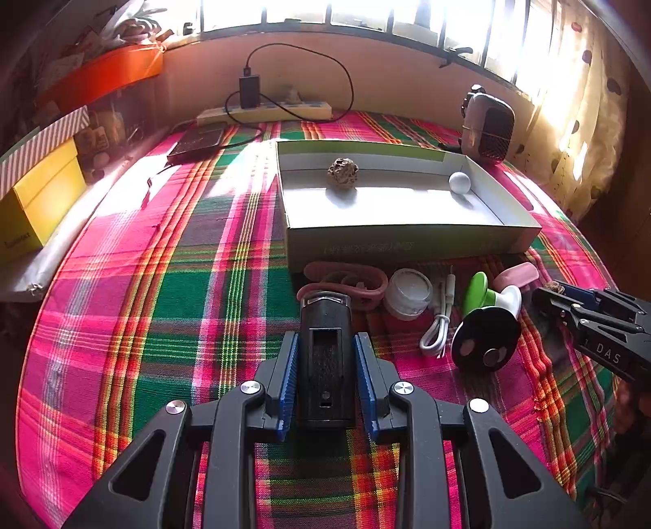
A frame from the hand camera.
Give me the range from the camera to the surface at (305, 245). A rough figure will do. The surface at (305, 245) sits about 139 millimeters away.
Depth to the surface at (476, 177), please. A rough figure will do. Somewhere near 254 millimeters.
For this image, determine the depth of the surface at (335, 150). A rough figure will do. The surface at (335, 150) sits about 238 millimeters away.
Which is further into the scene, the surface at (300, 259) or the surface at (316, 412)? I think the surface at (300, 259).
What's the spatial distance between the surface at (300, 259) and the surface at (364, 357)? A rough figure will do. Estimated: 72 millimeters.
